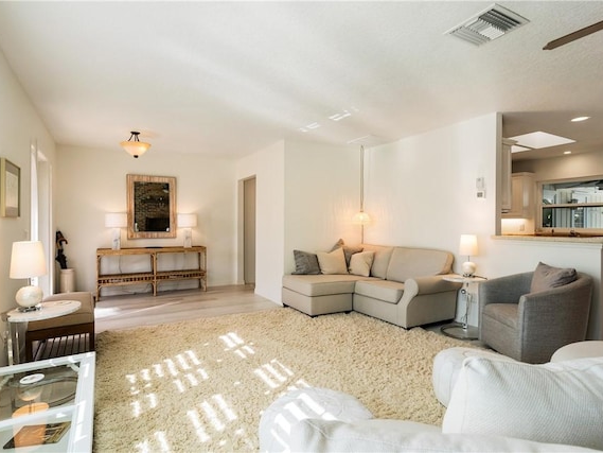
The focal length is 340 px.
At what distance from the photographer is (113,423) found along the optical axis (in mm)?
2076

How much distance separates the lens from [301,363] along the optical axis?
3.00 metres

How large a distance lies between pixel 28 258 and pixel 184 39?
1.95 metres

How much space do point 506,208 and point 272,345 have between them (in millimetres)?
3275

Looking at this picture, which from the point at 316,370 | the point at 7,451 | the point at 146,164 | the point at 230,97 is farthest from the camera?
the point at 146,164

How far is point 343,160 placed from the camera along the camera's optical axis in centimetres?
585

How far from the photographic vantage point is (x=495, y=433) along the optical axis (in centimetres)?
66

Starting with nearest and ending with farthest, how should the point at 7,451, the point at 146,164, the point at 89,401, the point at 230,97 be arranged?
the point at 7,451 → the point at 89,401 → the point at 230,97 → the point at 146,164

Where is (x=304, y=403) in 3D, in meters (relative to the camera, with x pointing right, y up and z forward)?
(0.01, -0.82, 1.60)

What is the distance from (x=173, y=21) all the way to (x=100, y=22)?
475 millimetres

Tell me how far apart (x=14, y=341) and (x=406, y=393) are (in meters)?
3.03

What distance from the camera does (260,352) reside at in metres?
3.25

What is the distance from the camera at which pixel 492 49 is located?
2.53m

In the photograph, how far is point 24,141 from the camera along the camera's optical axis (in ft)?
11.0

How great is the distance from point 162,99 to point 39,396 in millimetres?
2785

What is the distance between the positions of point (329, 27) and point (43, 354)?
12.1ft

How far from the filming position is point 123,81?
3086 mm

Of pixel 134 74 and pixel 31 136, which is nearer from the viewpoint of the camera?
pixel 134 74

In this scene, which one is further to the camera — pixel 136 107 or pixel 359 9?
pixel 136 107

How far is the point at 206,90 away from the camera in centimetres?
331

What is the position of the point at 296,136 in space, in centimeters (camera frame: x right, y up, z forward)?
(-8, 132, 505)

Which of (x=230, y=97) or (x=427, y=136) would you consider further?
(x=427, y=136)

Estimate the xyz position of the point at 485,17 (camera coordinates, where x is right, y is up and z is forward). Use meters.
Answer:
(1.13, 1.28, 2.12)
